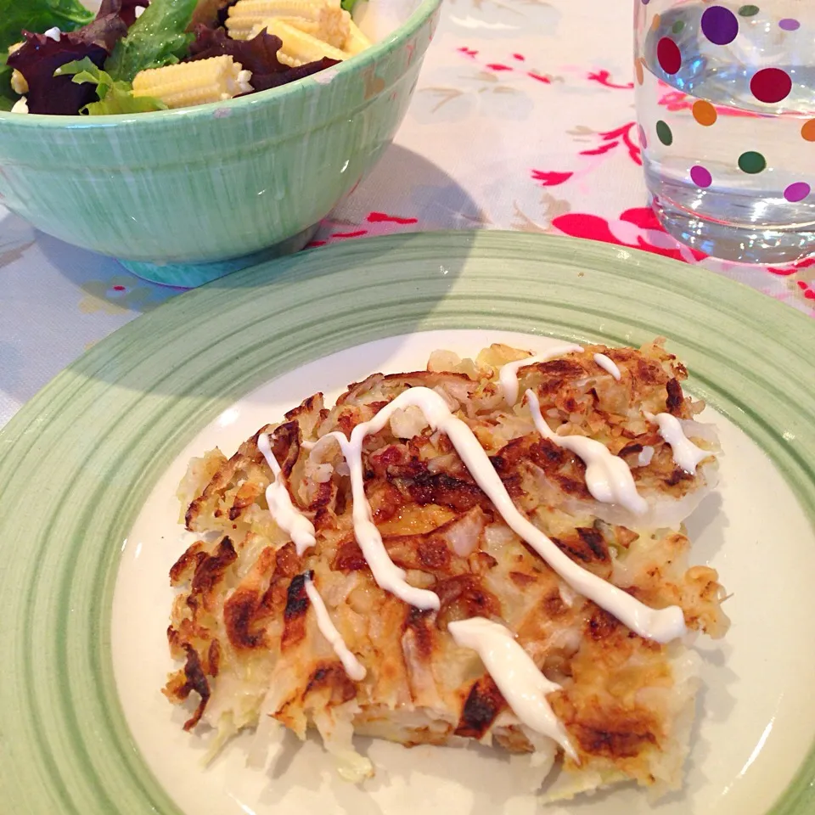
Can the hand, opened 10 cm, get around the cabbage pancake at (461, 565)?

no

